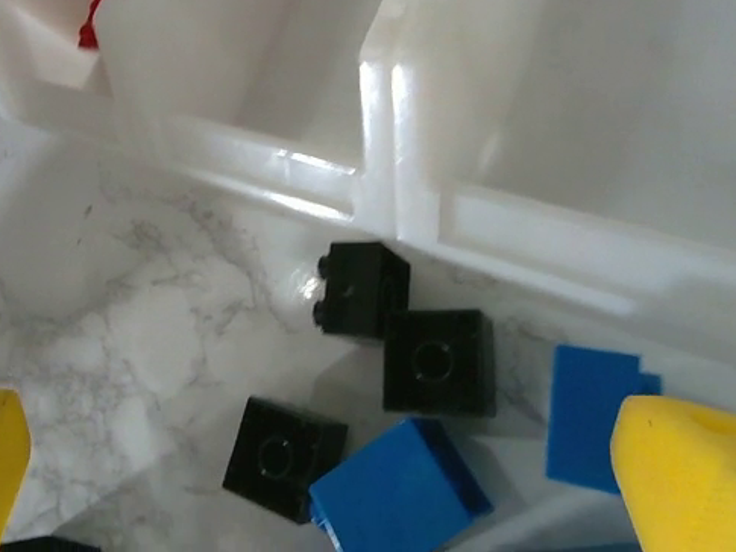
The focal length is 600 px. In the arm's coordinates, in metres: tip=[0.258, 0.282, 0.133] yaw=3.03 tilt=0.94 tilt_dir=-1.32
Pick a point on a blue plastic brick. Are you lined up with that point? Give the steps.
Blue plastic brick: at (402, 496)
Going straight down, the gripper lands at: (485, 444)
Offset right in the image: about -0.019 m
Offset up in the image: about -0.014 m
Image right, in the arm's axes = (cos(yaw), sin(yaw)) = (cos(3.03), sin(3.03)) = (-0.994, 0.111)
Image up, in the arm's axes = (-sin(yaw), cos(yaw)) = (-0.111, -0.994)
Move = offset right * image right + offset up * image up = -0.019 * (-0.994, 0.111) + (-0.014) * (-0.111, -0.994) = (0.020, 0.012) m
Goal = tip + move = (0.258, 0.282) + (0.020, 0.012) = (0.278, 0.294) m
Length of the move = sqrt(0.020^2 + 0.012^2) = 0.023 m
Lined up (within 0.02 m)? 0.023 >= 0.02, so no
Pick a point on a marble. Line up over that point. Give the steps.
Marble: at (8, 254)
Going straight down, the gripper lands at: (485, 444)
Offset right in the image: about -0.250 m
Offset up in the image: about 0.100 m
Image right, in the arm's axes = (cos(yaw), sin(yaw)) = (cos(3.03), sin(3.03)) = (-0.994, 0.111)
Image up, in the arm's axes = (-sin(yaw), cos(yaw)) = (-0.111, -0.994)
Move = offset right * image right + offset up * image up = -0.250 * (-0.994, 0.111) + 0.100 * (-0.111, -0.994) = (0.237, -0.127) m
Goal = tip + move = (0.258, 0.282) + (0.237, -0.127) = (0.495, 0.155) m
Length of the move = sqrt(0.237^2 + (-0.127)^2) = 0.269 m
Lined up already (within 0.02 m)? 0.269 >= 0.02, so no
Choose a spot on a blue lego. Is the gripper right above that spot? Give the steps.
Blue lego: at (595, 379)
Going straight down, the gripper lands at: (485, 444)
Offset right in the image: about 0.038 m
Offset up in the image: about 0.012 m
Image right, in the arm's axes = (cos(yaw), sin(yaw)) = (cos(3.03), sin(3.03)) = (-0.994, 0.111)
Image up, in the arm's axes = (-sin(yaw), cos(yaw)) = (-0.111, -0.994)
Move = offset right * image right + offset up * image up = 0.038 * (-0.994, 0.111) + 0.012 * (-0.111, -0.994) = (-0.039, -0.008) m
Goal = tip + move = (0.258, 0.282) + (-0.039, -0.008) = (0.219, 0.274) m
Length of the move = sqrt((-0.039)^2 + (-0.008)^2) = 0.040 m
Lined up (within 0.02 m)? 0.040 >= 0.02, so no
